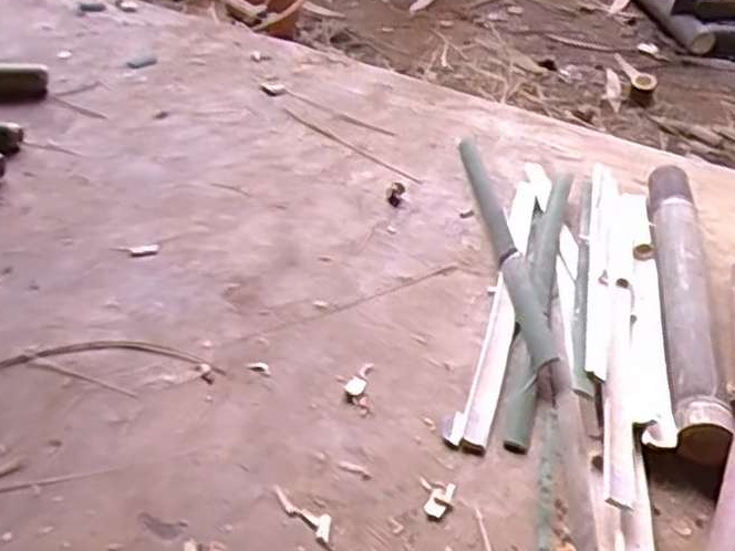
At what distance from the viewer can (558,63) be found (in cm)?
233.7

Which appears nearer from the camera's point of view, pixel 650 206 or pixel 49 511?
pixel 49 511

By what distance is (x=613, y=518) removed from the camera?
91.4 centimetres

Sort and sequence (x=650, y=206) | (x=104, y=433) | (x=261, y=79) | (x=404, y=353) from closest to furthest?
(x=104, y=433), (x=404, y=353), (x=650, y=206), (x=261, y=79)

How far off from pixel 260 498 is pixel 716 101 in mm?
1843

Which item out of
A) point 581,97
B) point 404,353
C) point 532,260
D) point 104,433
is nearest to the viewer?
point 104,433

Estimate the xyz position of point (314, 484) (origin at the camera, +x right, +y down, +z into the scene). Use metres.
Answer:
(-0.062, 0.245, 0.933)

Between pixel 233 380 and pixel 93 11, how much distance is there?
1074mm

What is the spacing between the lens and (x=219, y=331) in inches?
43.36

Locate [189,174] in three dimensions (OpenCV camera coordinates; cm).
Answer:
(-31.5, -17.9, 139.9)

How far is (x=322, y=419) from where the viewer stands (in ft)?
3.296

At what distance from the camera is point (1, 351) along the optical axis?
3.333ft

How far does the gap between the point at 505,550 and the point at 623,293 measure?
1.527ft

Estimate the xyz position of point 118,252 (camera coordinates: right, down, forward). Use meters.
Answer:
(-0.375, -0.034, 1.187)

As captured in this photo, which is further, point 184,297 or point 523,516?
point 184,297

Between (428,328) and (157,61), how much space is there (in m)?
0.825

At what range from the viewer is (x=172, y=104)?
153.9cm

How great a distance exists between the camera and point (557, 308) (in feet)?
3.897

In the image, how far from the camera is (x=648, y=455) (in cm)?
100.2

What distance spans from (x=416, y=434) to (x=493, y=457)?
0.323 ft

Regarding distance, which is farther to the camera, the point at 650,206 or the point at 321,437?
the point at 650,206

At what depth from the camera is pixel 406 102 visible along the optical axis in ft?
5.601

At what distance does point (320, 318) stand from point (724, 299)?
646 mm
